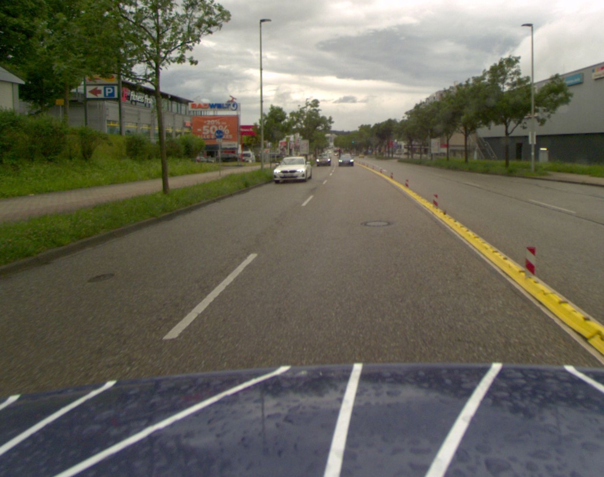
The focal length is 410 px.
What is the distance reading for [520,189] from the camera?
17179mm

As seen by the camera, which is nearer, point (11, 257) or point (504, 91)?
point (11, 257)

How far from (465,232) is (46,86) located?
36.1 m

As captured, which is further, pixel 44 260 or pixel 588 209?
pixel 588 209

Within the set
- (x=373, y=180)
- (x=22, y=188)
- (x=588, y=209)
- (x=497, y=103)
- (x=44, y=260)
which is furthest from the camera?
(x=497, y=103)

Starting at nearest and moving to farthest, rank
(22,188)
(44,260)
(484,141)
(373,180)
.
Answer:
1. (44,260)
2. (22,188)
3. (373,180)
4. (484,141)

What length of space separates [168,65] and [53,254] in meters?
7.71

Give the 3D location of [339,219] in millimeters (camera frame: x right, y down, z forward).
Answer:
(1008, -493, 10326)

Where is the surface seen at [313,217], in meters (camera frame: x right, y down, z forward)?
(0.37, -0.59, 10.98)

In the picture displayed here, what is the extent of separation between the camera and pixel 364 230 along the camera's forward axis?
8829 mm

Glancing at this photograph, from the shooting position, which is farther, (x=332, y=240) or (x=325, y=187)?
(x=325, y=187)

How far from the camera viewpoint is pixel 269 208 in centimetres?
1325

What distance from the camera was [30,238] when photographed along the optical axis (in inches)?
315

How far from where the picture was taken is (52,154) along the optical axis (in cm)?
2143

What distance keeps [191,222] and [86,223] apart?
2453mm

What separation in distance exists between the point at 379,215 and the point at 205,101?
40582 mm

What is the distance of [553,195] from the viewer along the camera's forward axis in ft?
47.4

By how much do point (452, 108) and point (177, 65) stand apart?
101 feet

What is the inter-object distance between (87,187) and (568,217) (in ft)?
60.2

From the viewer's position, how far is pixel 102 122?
48.7 metres

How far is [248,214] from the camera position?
12.0 m

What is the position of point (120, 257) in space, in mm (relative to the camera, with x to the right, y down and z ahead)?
(-3072, 251, 7883)

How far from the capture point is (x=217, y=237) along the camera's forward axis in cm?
910
